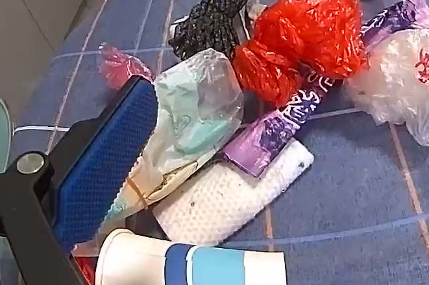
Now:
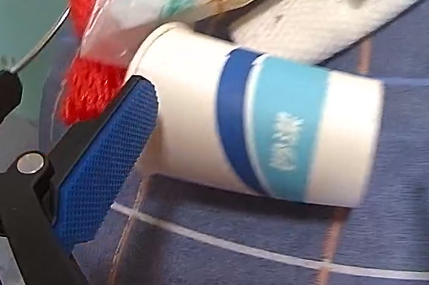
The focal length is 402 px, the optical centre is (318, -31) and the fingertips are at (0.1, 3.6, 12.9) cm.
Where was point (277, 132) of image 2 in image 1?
out of view
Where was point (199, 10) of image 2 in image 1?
[129, 210]
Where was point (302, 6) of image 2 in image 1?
[210, 191]
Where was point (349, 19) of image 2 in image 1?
[250, 198]
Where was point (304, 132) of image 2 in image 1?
out of view
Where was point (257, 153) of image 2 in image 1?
out of view
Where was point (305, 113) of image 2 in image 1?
out of view
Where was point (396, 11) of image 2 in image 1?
[288, 183]
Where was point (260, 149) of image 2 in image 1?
out of view
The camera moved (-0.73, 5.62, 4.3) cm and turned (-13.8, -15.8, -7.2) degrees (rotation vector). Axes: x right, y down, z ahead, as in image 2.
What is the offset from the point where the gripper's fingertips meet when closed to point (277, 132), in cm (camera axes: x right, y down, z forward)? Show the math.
In image 1: out of view, so can't triangulate
Depth by eye ≈ 12.2 cm
Right of the camera ≈ -1.3 cm
Down from the camera ≈ 5.3 cm
From the fingertips = (right, down, depth) - fingertips = (-1.3, 5.3, 12.2) - (0.1, 3.6, 12.9) = (-1.4, 1.7, -0.7) cm
If I closed now, would that point be between the fingertips? maybe
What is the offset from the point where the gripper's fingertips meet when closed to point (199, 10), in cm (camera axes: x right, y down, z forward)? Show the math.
In image 1: (129, 210)
Lens distortion: too large to triangulate
Depth by eye ≈ 18.3 cm
Right of the camera ≈ -5.6 cm
Down from the camera ≈ 2.0 cm
From the fingertips = (right, down, depth) - fingertips = (-5.6, 2.0, 18.3) - (0.1, 3.6, 12.9) = (-5.7, -1.6, 5.4) cm
If I closed now, would that point be between the fingertips? no
